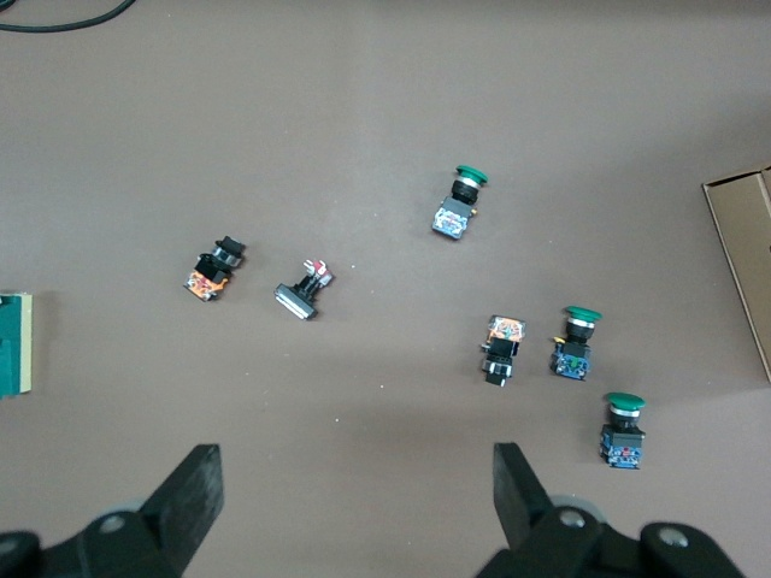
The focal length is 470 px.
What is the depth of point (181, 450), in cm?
56.6
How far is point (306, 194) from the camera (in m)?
0.554
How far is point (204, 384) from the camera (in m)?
0.564
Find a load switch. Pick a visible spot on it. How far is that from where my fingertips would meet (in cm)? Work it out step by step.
Where the fingertips would meet: at (357, 460), depth ≈ 16.4 cm
Load switch: at (13, 344), depth ≈ 54.5 cm
Ahead = object depth − fingertip depth = 54.5 − 16.4 = 38.1 cm
Right of the fingertips ≈ -43.2 cm
Down from the fingertips ≈ 0.4 cm
Straight-line distance = √(ahead² + right² + down²) = √(38.1² + (-43.2)² + 0.4²) = 57.6 cm
